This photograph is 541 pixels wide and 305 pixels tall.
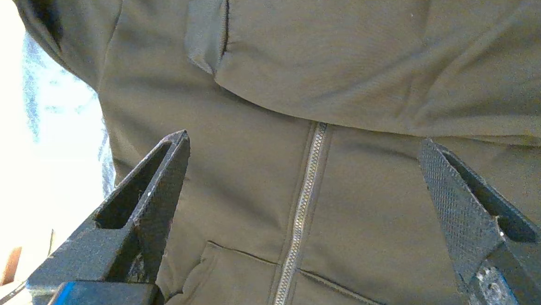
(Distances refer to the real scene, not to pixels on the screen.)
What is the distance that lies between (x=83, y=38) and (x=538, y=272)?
50.5 cm

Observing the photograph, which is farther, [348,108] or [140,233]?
[348,108]

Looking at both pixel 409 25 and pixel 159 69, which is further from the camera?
pixel 159 69

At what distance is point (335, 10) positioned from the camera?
27.3cm

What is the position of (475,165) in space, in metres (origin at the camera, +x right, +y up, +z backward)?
(0.175, -0.011, -0.248)

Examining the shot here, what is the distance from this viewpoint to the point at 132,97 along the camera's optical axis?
1.227 feet

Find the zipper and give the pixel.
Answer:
(300, 208)

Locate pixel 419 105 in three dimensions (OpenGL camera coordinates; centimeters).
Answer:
(13.2, 4.2, -26.0)

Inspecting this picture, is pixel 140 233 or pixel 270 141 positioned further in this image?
pixel 270 141

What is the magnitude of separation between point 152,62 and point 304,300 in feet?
1.068

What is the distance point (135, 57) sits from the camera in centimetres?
37.7

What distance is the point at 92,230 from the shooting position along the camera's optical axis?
0.245ft

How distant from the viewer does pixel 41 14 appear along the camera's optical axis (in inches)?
16.21

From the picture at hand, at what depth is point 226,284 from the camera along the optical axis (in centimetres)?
35.0

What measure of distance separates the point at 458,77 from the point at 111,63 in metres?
0.391

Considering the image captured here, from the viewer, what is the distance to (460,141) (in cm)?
25.2

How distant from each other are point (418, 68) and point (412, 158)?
0.079 meters

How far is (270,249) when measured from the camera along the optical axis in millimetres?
314
